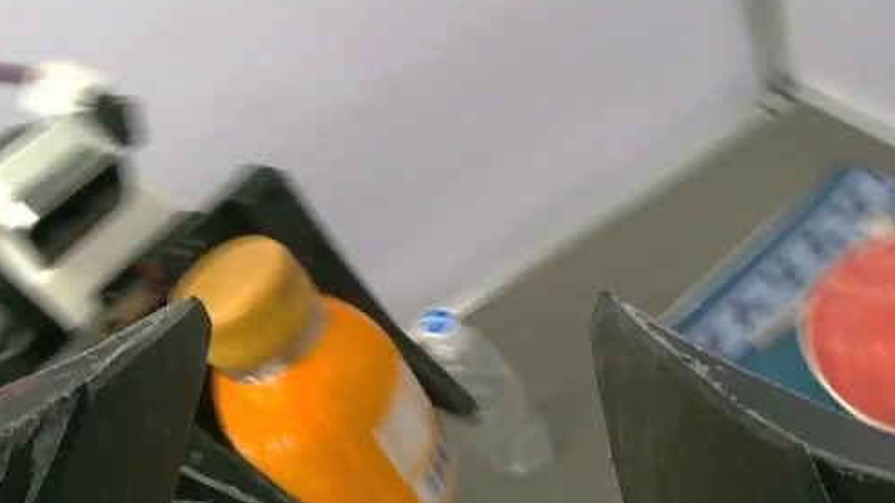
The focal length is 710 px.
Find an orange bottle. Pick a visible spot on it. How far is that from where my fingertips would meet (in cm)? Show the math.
Where the fingertips would meet: at (399, 313), depth: about 14.9 cm
Orange bottle: at (322, 405), depth: about 21.7 cm
Forward = object depth - fingertip depth = 21.7 - 14.9 = 6.8 cm
Right of the fingertips: about -2.5 cm
Down from the fingertips: about 3.8 cm
Straight-line distance = sqrt(forward^2 + right^2 + down^2) = sqrt(6.8^2 + (-2.5)^2 + 3.8^2) = 8.2 cm
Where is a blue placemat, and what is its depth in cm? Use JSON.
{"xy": [737, 315], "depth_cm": 68.8}
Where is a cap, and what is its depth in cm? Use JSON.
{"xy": [258, 293], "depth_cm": 20.5}
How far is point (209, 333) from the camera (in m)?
0.148
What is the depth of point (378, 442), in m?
0.229
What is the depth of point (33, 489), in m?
0.078
